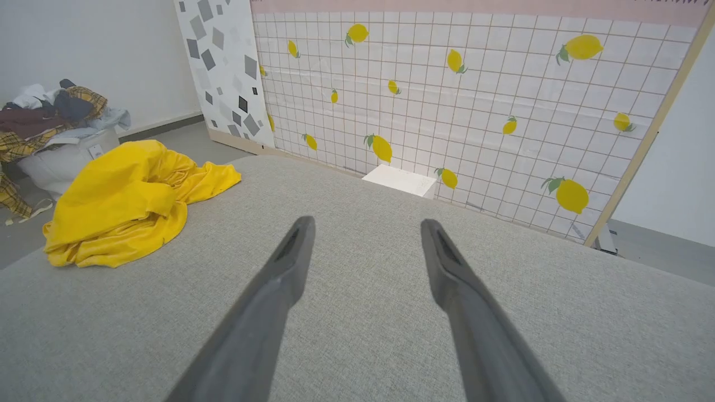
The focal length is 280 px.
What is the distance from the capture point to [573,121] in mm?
671

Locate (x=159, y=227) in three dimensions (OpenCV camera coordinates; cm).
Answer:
(-24.7, 3.3, 33.8)

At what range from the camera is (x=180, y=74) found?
1.738 metres

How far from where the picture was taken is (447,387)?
0.657ft

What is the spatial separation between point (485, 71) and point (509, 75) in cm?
6.0

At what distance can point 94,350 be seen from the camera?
0.755 feet

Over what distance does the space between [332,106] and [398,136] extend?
0.939 feet

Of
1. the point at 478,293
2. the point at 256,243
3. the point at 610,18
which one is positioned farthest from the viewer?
the point at 610,18

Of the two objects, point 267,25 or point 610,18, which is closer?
point 610,18

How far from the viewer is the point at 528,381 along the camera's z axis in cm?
5.3

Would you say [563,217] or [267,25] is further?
[267,25]

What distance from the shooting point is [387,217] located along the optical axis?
383 mm

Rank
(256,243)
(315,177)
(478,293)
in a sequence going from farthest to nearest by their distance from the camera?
(315,177) > (256,243) > (478,293)

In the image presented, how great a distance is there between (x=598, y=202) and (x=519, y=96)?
0.352m

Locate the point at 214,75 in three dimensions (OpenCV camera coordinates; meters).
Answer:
(-0.696, -0.607, 1.320)

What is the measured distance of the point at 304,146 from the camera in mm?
1228

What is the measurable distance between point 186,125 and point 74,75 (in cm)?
62.6

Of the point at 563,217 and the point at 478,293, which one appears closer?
the point at 478,293

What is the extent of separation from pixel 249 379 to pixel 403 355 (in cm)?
19.1

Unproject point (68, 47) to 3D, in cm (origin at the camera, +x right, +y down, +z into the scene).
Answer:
(-142.4, -75.2, 126.1)

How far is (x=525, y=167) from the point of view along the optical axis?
2.562ft

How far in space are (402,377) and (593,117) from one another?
2.507ft

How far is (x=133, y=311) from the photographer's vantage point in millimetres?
260
